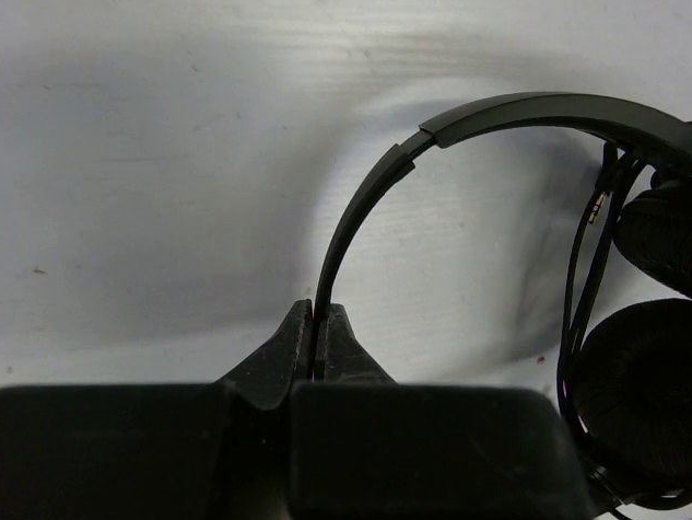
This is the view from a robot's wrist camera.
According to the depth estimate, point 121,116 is 13.4 centimetres from the camera.
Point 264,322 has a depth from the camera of 17.3 centimetres.
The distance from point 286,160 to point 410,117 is 4.7 centimetres.
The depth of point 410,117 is 15.6 centimetres.
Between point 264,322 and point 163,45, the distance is 10.3 centimetres.
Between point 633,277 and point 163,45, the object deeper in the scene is point 633,277.
